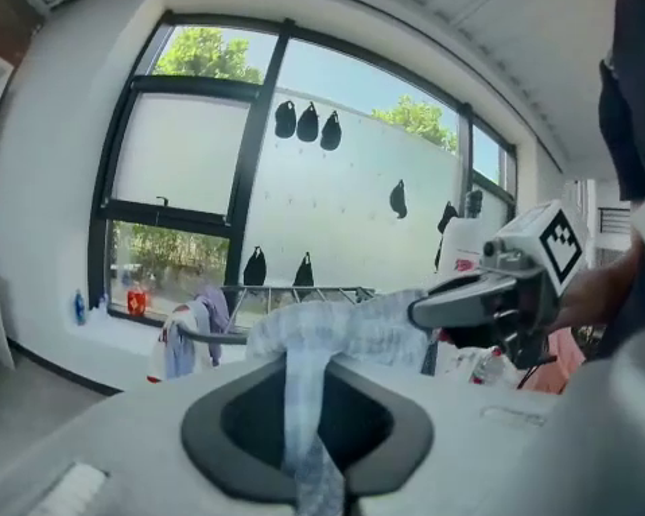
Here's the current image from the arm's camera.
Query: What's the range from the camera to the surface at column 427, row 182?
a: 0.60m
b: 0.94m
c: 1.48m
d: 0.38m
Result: c
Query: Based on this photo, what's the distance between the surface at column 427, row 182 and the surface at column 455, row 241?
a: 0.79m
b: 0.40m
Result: a
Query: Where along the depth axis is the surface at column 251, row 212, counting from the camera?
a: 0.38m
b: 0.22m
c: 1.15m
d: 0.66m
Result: c
